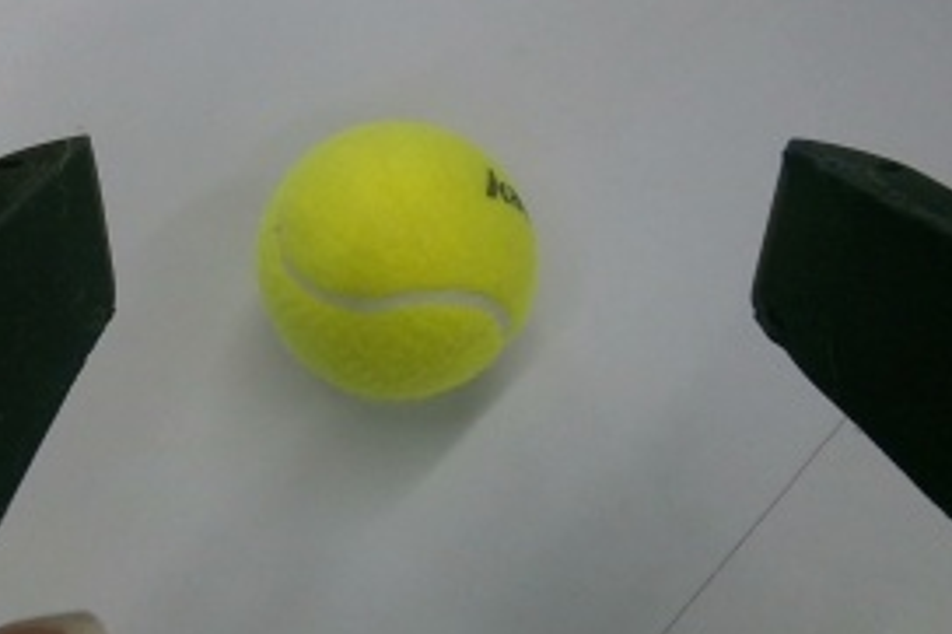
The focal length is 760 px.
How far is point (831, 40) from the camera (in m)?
0.26
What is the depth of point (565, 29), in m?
0.25
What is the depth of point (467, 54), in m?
0.25
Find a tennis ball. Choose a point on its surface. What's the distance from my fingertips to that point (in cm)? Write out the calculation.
Where the fingertips would meet: pixel (418, 209), depth ≈ 10.8 cm
Tennis ball: pixel (397, 232), depth ≈ 15.3 cm
Forward = object depth - fingertip depth = 15.3 - 10.8 = 4.5 cm
Right of the fingertips ≈ -0.2 cm
Down from the fingertips ≈ 0.3 cm
Total distance = √(forward² + right² + down²) = √(4.5² + (-0.2)² + 0.3²) = 4.5 cm
